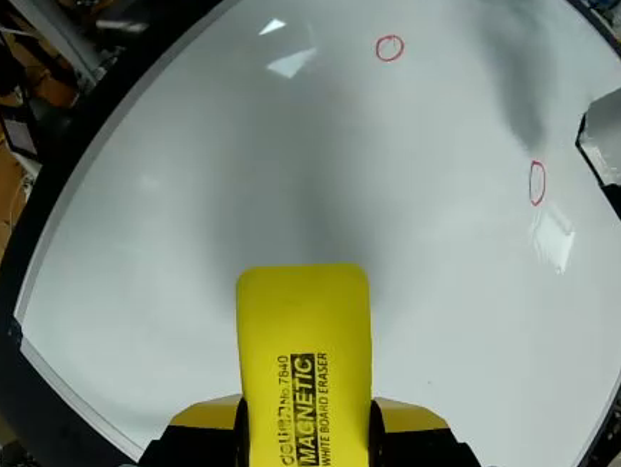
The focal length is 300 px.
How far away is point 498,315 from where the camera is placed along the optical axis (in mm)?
183

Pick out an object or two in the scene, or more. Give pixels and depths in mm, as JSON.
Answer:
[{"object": "eraser", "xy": [304, 334], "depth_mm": 93}]

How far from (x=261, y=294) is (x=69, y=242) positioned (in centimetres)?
18.6

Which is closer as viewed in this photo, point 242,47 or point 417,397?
point 417,397

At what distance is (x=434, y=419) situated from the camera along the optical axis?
71 millimetres

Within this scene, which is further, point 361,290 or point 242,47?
point 242,47

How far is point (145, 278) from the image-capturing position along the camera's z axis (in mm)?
175

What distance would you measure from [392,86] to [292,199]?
11.8cm

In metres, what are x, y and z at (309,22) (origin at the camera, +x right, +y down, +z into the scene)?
(0.000, -0.181, 0.212)

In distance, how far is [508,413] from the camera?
0.562 ft

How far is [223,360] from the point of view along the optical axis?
170 millimetres

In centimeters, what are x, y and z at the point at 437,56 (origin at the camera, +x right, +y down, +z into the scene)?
(10.8, -15.7, 21.3)

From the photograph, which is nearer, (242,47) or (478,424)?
(478,424)

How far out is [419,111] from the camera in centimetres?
20.2

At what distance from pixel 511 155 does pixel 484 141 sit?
0.03m

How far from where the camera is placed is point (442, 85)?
0.21m

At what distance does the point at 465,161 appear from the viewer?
0.20m

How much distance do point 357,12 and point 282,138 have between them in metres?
0.15
